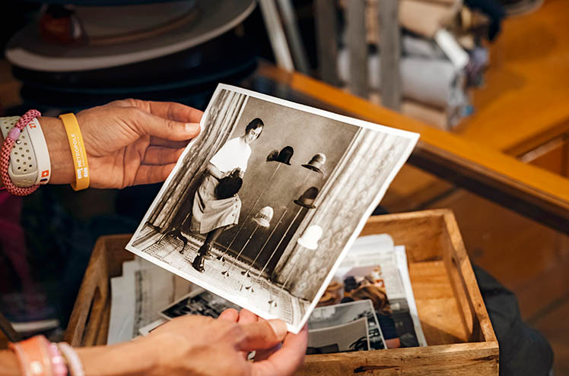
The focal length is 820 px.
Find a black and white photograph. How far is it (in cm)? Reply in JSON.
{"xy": [268, 200], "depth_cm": 67.1}
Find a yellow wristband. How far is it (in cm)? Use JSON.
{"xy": [77, 151], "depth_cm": 70.6}
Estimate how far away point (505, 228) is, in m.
0.89
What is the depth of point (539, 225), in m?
0.85
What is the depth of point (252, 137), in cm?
68.9
